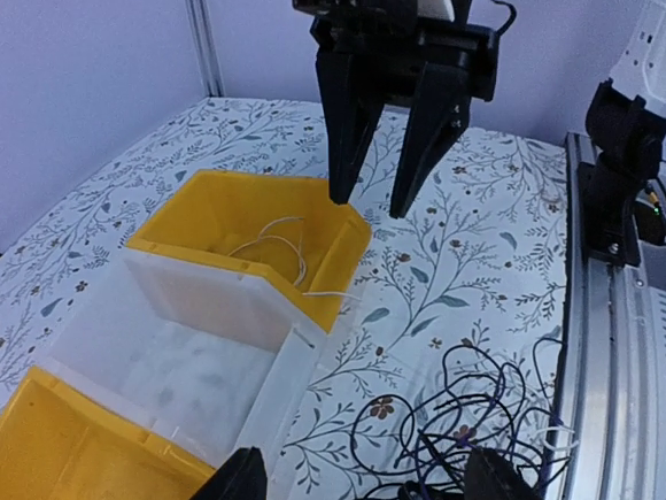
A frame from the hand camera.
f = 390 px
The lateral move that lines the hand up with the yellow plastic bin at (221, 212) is 149 millimetres to the left.
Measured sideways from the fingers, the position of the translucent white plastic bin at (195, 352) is 140 millimetres to the left.
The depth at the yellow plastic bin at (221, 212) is 382 millimetres.
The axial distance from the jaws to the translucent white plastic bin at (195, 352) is 178 millimetres.
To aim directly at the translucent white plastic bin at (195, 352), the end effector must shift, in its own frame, down.
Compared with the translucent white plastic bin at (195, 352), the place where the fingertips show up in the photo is lower.
